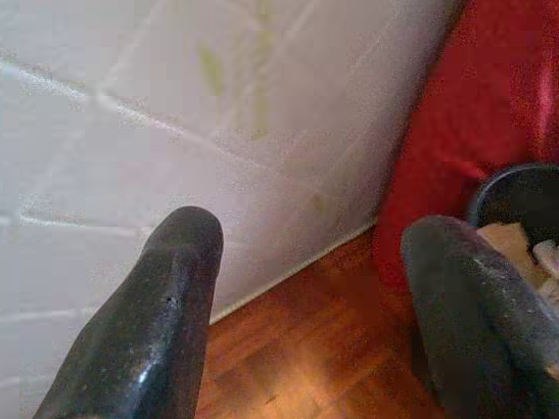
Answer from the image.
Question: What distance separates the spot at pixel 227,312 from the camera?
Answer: 66.9 cm.

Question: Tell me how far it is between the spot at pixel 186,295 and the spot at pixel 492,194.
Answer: 52.6 cm.

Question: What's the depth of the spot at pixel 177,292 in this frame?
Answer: 6.7 cm.

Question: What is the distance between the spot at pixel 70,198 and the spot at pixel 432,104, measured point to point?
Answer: 38.1 cm.

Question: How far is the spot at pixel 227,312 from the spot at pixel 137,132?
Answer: 41.8 cm.

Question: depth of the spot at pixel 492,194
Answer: 51.2 cm.

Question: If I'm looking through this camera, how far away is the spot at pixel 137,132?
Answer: 31.7 cm.

